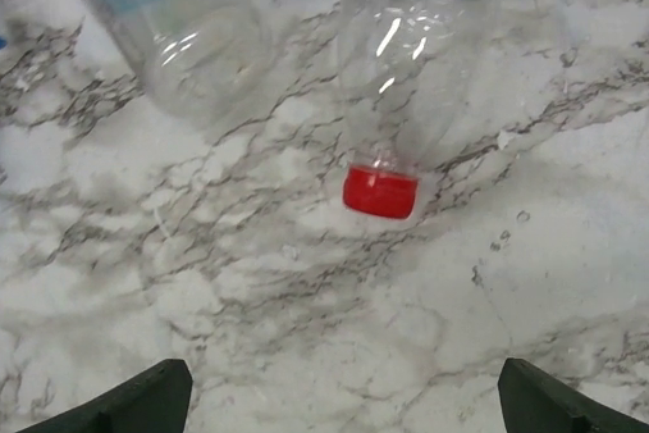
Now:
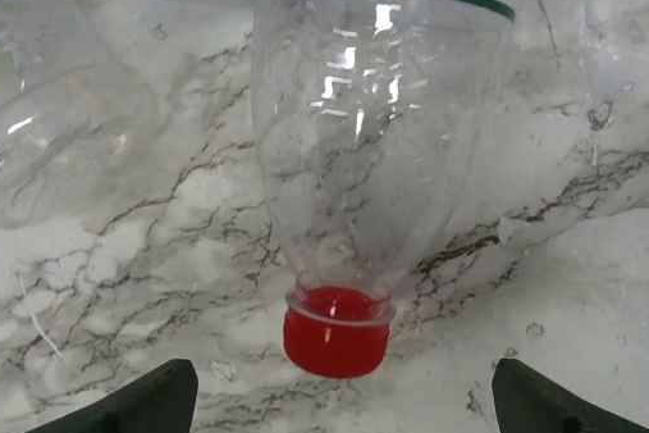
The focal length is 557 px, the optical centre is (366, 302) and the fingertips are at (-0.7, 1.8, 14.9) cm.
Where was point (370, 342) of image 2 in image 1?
[405, 192]
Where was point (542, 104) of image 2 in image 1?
[529, 50]
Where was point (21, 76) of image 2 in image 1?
[204, 1]
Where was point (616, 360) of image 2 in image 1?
[583, 241]
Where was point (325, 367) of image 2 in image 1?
[370, 206]
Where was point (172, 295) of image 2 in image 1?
[260, 191]
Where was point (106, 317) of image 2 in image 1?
[209, 209]
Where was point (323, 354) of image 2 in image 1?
[371, 196]
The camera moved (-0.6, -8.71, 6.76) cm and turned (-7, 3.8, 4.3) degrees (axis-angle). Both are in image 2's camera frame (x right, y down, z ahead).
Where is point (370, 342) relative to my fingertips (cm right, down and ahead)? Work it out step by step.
Match in image 1: (405, 192)
Lens distortion: small
Without the rotation = (405, 192) rotated by (7, -3.8, -4.3) degrees = (357, 118)
Parallax in y = 118 - 342 = -224 px
Pixels from centre = 118 - 302 = -184 px
Depth = (focal length · move down - pixels from centre · move ahead) / parallax = (557 · (-8.71) - (-184) · 6.76) / (-224) = (-4851.47 - (-1243.84)) / (-224) = -3607.63 / (-224) = 16.1 cm
Right of the camera = (x - centre x) · depth / focal length = (370 - 366) · 16.1 / 557 = 0.1 cm
Down from the camera = (y - centre y) · depth / focal length = (342 - 302) · 16.1 / 557 = 1.2 cm
From the fingertips = (right, down, depth) - fingertips = (0.1, 1.2, 16.1) - (-0.7, 1.8, 14.9) = (0.8, -0.6, 1.2) cm
Between the fingers? maybe
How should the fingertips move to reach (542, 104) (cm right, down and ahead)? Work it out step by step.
Match in image 1: (529, 50)
Lens distortion: small
Without the rotation = (529, 50) rotated by (7, -3.8, -4.3) degrees = (476, -43)
Parallax in y = -43 - 104 = -147 px
Pixels from centre = -43 - 302 = -345 px
Depth = (focal length · move down - pixels from centre · move ahead) / parallax = (557 · (-8.71) - (-345) · 6.76) / (-147) = (-4851.47 - (-2332.2)) / (-147) = -2519.27 / (-147) = 17.1 cm
Right of the camera = (x - centre x) · depth / focal length = (542 - 366) · 17.1 / 557 = 5.4 cm
Down from the camera = (y - centre y) · depth / focal length = (104 - 302) · 17.1 / 557 = -6.1 cm
From the fingertips = (right, down, depth) - fingertips = (5.4, -6.1, 17.1) - (-0.7, 1.8, 14.9) = (6.1, -7.9, 2.2) cm
Between the fingers? no
